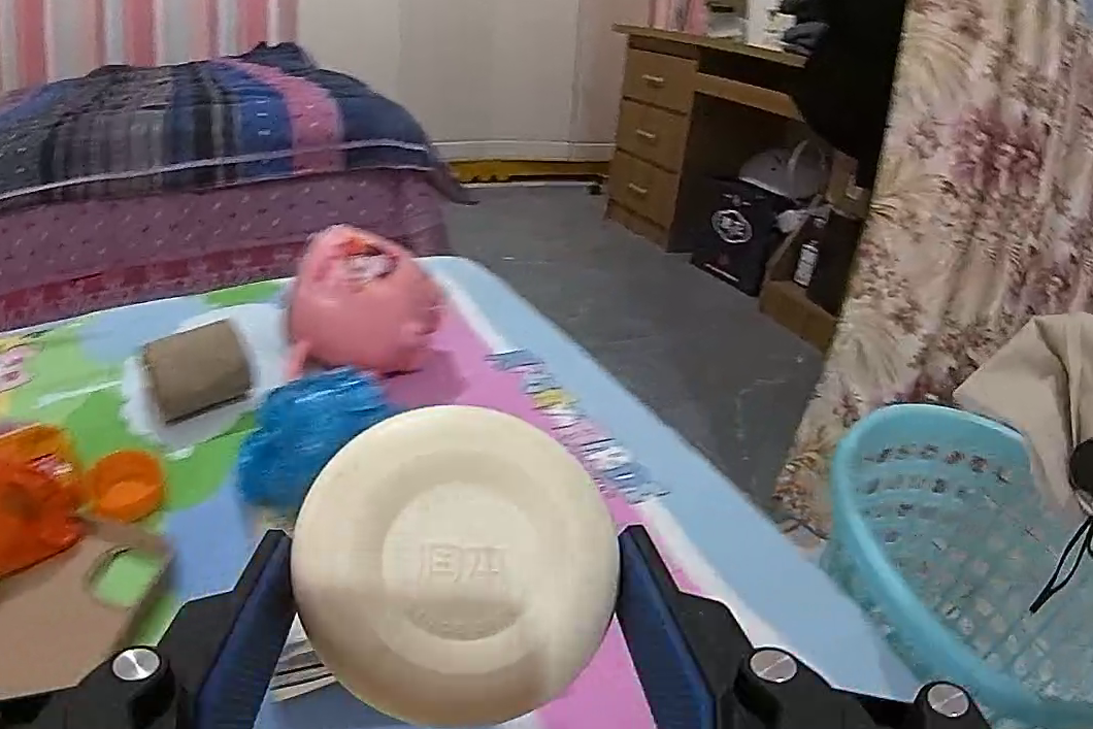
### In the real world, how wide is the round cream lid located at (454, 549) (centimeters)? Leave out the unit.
5.7

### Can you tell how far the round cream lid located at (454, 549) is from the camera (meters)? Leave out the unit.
0.105

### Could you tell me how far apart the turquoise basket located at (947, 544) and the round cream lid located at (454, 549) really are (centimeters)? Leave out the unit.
45.4

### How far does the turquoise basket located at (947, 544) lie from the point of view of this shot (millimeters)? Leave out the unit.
356

